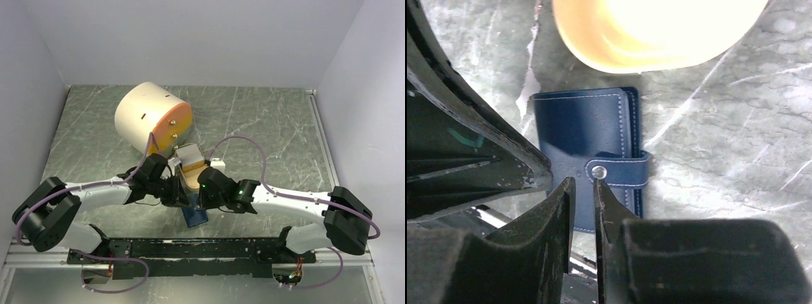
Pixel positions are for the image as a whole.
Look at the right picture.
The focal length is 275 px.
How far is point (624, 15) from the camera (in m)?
0.17
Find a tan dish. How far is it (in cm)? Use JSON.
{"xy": [651, 31], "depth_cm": 16.7}
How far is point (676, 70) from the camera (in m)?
0.17
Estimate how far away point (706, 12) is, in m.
0.15
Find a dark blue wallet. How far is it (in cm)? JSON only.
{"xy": [581, 129], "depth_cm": 18.8}
